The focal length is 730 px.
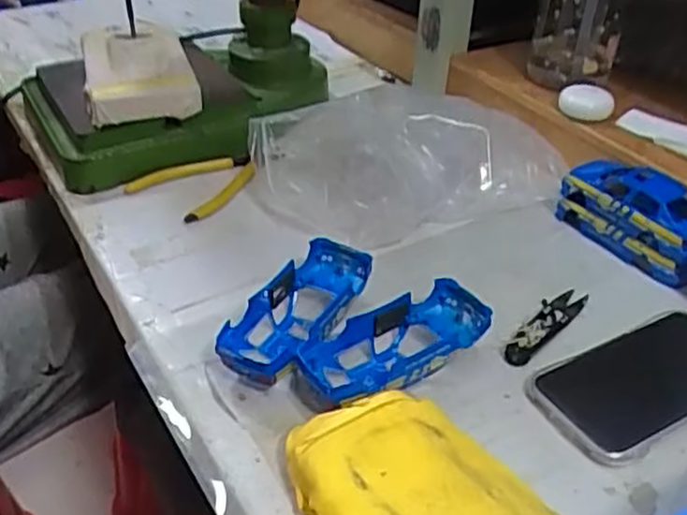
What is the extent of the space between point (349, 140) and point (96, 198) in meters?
0.235

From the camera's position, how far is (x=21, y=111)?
0.800 m

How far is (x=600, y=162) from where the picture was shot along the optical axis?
65.2cm

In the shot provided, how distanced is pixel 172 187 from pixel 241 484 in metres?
0.339

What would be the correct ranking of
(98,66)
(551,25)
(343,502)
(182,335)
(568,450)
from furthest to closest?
(551,25)
(98,66)
(182,335)
(568,450)
(343,502)

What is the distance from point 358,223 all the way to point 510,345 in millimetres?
172

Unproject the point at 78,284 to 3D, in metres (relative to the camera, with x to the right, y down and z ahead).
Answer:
(-0.282, 0.028, 0.781)

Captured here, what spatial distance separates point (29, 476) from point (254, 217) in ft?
2.862

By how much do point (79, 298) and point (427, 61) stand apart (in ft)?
1.577

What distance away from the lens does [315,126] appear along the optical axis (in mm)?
659

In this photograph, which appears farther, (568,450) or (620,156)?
(620,156)

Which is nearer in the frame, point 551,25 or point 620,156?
point 620,156

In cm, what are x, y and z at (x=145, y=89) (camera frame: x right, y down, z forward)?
(-18.3, -15.5, 67.9)

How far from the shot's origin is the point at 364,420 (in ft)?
1.384

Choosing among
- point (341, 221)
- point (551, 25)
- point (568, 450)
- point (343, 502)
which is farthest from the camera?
point (551, 25)

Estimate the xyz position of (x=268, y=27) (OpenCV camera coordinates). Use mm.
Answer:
(-80, -245, 782)

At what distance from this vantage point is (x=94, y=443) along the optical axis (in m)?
1.307

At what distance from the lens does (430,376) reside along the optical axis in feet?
1.600

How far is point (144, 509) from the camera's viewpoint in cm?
122.3

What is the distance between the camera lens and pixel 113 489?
127.3 cm

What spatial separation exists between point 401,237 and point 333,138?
11.7 centimetres

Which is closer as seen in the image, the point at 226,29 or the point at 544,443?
the point at 544,443

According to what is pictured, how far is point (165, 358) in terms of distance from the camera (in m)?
0.510
